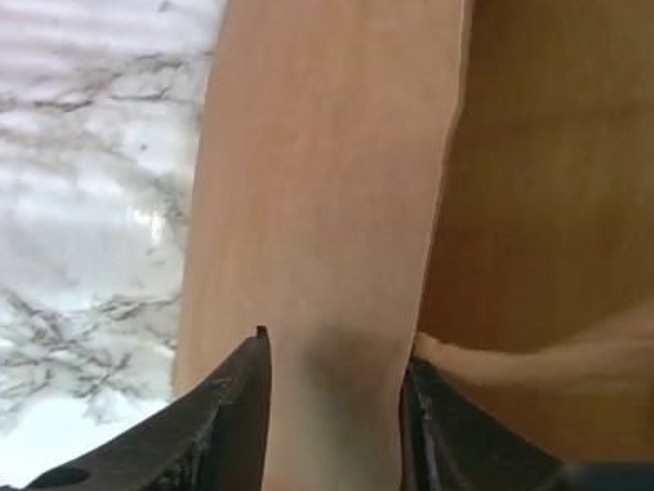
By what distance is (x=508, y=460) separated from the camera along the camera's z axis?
0.255ft

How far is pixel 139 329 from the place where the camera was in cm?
39.4

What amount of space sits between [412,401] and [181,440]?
0.035 m

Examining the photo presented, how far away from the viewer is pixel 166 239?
39.8cm

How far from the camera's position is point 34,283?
377 mm

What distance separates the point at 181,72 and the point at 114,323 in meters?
0.155

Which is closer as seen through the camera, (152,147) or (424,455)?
(424,455)

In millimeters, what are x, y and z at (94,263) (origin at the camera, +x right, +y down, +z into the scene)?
(-135, 10, 387)

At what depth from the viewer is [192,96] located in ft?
1.321

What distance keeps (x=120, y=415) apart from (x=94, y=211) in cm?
12.1

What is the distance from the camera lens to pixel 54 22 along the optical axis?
38.0 centimetres

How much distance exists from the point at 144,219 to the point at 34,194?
0.201 feet

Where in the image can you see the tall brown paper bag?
(619, 159)

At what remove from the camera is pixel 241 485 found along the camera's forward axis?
0.099 meters

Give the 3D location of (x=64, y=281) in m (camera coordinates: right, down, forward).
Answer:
(-0.151, 0.021, 0.382)

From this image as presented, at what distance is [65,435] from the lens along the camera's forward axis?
38.3 centimetres
